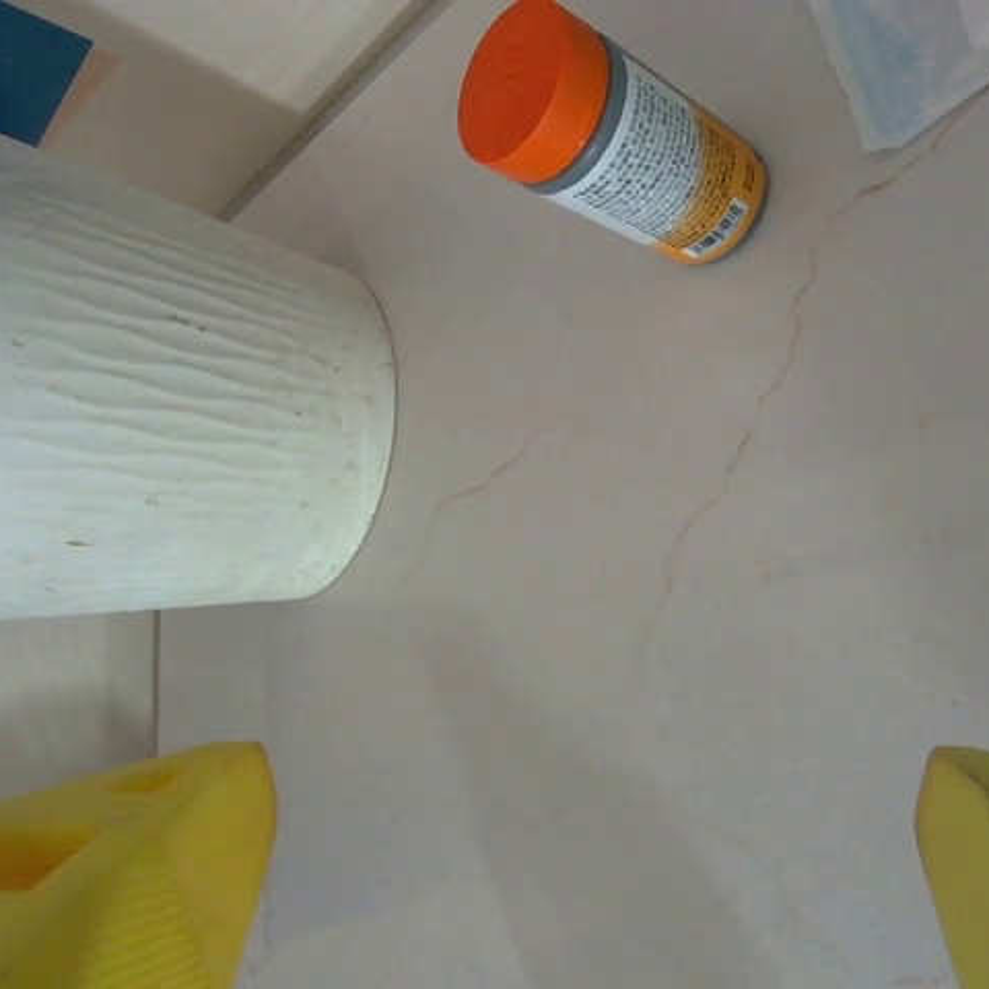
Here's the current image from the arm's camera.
Is the separation between the orange-capped jar at column 563, row 114 and the tool tip below 16 inches? Answer yes or no. -> yes
